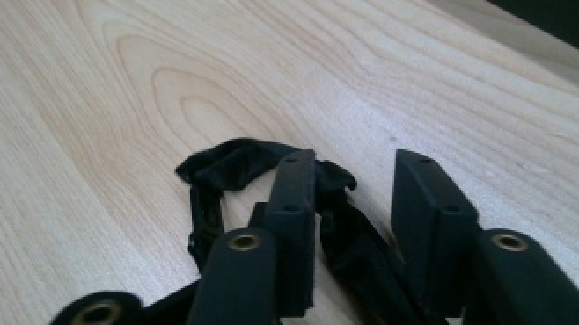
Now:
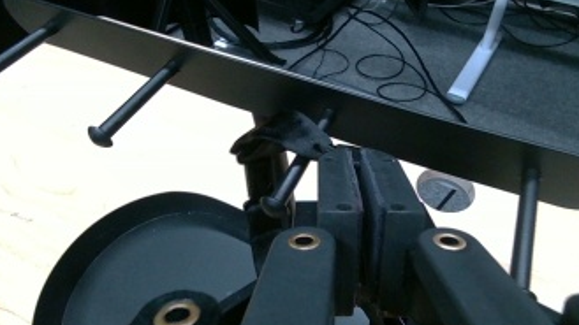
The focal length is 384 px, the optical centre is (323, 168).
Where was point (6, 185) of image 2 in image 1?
out of view
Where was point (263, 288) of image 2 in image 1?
on the gripper
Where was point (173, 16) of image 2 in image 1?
out of view
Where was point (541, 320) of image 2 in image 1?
on the gripper
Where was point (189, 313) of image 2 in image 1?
on the gripper
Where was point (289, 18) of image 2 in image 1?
out of view
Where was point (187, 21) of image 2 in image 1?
out of view
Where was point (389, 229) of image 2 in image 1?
on the gripper
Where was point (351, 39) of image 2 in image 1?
out of view
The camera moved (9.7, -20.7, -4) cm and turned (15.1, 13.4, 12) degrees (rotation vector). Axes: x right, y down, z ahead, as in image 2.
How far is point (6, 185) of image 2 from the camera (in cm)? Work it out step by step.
In image 1: out of view, so can't triangulate
Depth by eye ≈ 35.7 cm
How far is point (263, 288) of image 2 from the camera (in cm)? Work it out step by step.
In image 1: it moves with the camera, so can't triangulate
Depth by eye ≈ 5.9 cm
